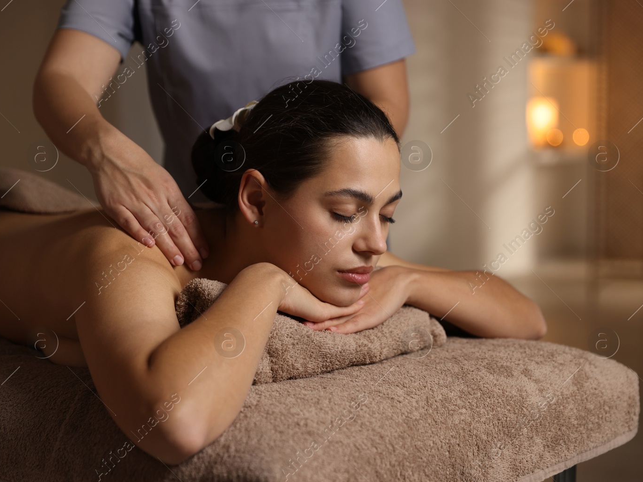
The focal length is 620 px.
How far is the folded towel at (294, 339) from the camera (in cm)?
82.1
